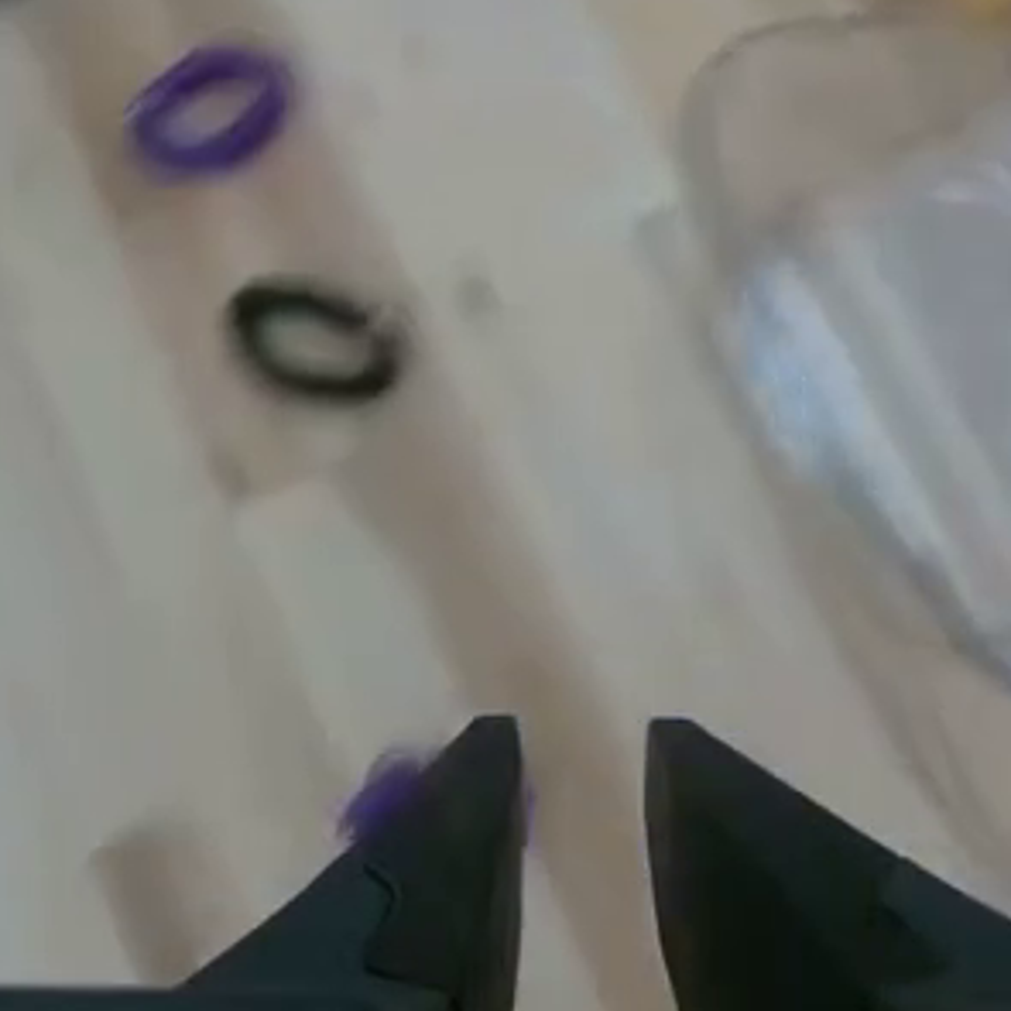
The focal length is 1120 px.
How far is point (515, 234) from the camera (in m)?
0.36
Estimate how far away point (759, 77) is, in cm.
35.0
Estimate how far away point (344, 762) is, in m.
0.35
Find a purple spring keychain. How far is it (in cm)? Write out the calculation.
Pixel: (224, 66)
Opposite edges: (150, 159), (280, 58)
Size in the image = √((280 - 150)² + (159 - 58)²) = 165 px
Actual size ≈ 5.4 cm
Distance = focal length × actual size / size in the image = 1120 × 5.4 / 165 = 36.7 cm
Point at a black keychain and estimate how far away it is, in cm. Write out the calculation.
Pixel: (279, 299)
Opposite edges: (231, 308), (395, 378)
Size in the image = √((395 - 231)² + (378 - 308)²) = 178 px
Actual size ≈ 6.0 cm
Distance = focal length × actual size / size in the image = 1120 × 6.0 / 178 = 37.8 cm
